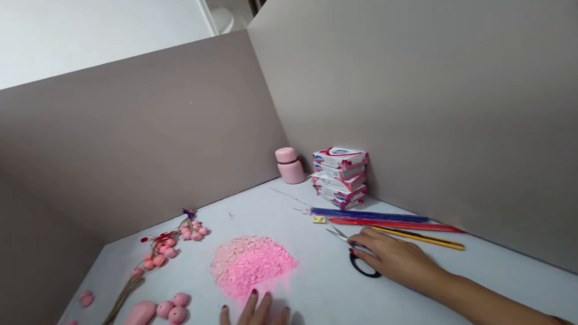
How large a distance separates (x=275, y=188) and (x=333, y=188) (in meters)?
0.230

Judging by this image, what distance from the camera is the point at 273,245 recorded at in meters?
0.401

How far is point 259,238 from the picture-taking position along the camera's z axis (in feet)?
1.383

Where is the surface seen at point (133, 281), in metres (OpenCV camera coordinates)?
(-0.349, 0.368, 0.327)

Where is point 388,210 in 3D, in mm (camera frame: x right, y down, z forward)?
(217, 148, 489)

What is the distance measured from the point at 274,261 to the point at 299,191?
0.995 ft

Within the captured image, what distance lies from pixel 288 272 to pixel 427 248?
0.804 ft

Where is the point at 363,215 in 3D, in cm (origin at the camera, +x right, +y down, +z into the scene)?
(16.5, 16.5, 48.2)

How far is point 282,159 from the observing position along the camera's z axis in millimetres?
635

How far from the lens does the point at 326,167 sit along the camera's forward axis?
484 millimetres

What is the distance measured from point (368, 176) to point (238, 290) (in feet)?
1.365

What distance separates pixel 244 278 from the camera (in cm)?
32.3

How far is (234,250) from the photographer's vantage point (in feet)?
1.234

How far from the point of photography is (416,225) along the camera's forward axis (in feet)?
1.432

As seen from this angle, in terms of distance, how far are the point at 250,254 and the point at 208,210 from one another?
0.291 metres

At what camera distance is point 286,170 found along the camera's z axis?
0.650 m

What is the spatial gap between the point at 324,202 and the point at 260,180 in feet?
0.894

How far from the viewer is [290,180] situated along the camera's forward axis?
2.184ft
